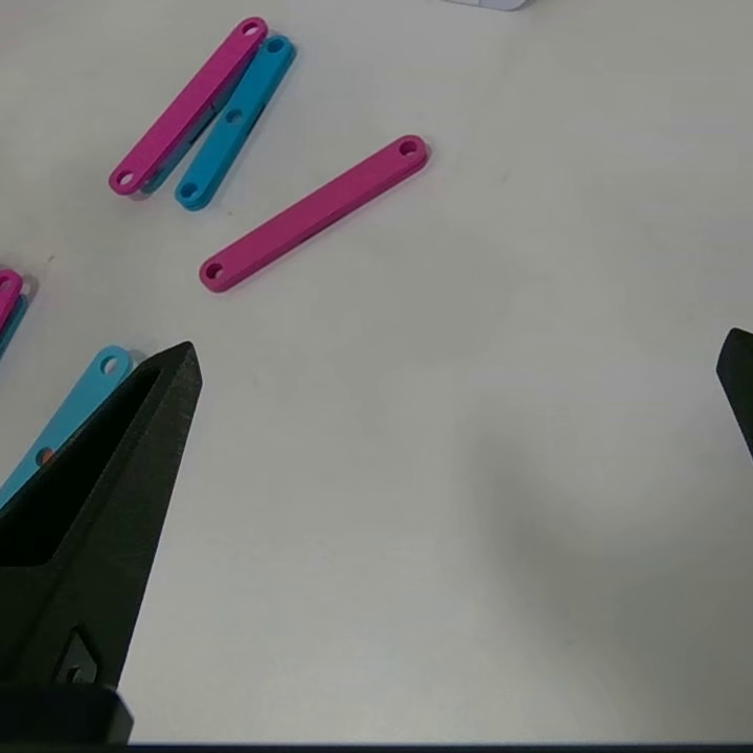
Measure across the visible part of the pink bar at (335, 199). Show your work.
Real size ≈ 12.7 cm
Edges: (204, 283), (424, 144)
Size in pixels = √((424 − 204)² + (283 − 144)²) = 260 px
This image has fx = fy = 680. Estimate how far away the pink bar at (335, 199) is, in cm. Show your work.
Distance from the camera = focal length × real size / size in pixels = 680 × 12.7 / 260 = 33.2 cm
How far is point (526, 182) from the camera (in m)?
0.320
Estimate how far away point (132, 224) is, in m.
0.365
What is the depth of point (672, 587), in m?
0.240
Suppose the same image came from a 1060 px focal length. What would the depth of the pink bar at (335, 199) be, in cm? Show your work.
Distance from the camera = focal length × real size / size in pixels = 1060 × 12.7 / 260 = 51.8 cm
